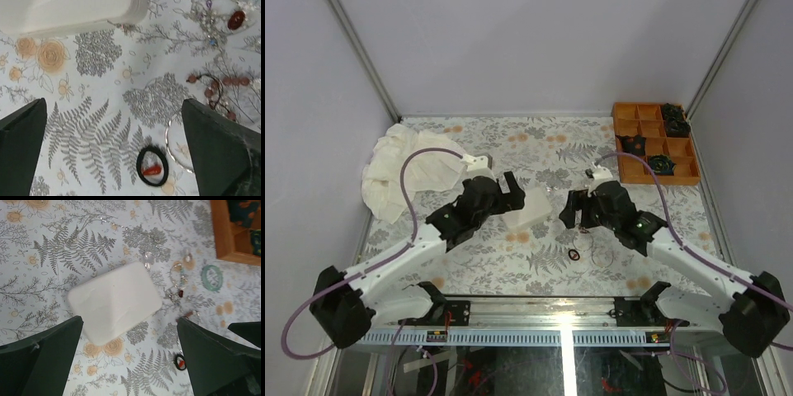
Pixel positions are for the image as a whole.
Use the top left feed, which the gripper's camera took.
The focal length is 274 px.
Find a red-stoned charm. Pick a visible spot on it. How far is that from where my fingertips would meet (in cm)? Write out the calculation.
Where the fingertips would meet: at (114, 103), depth ~ 14.9 cm
Red-stoned charm: at (233, 21), depth ~ 24.8 cm
Forward = object depth - fingertip depth = 24.8 - 14.9 = 9.9 cm
Right of the fingertips ~ 10.8 cm
Down from the fingertips ~ -6.2 cm
Distance = sqrt(forward**2 + right**2 + down**2) = sqrt(9.9**2 + 10.8**2 + (-6.2)**2) = 15.9 cm
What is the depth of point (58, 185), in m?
0.32
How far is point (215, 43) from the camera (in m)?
0.26
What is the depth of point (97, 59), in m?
0.30
